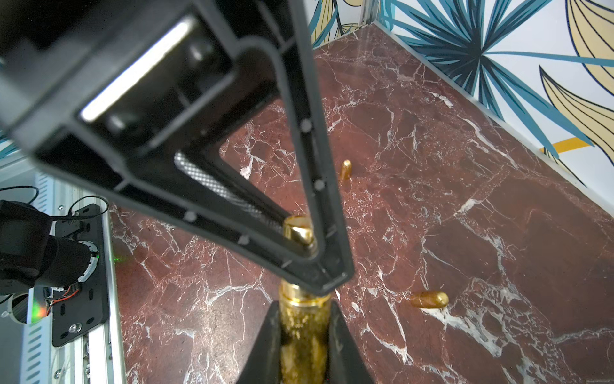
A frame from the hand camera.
foreground pick, the point at [306, 277] vs the point at [415, 14]	The point at [306, 277]
range to the point at [388, 24]	57.4 cm
the point at [270, 184] to the point at [441, 337] straight line	32.1 cm
camera range to the point at [270, 184]	39.0 cm
straight-line distance the point at [415, 14] to the point at [209, 266]	65.3 cm
direct distance the point at [306, 277]–the point at [388, 24]	70.3 cm
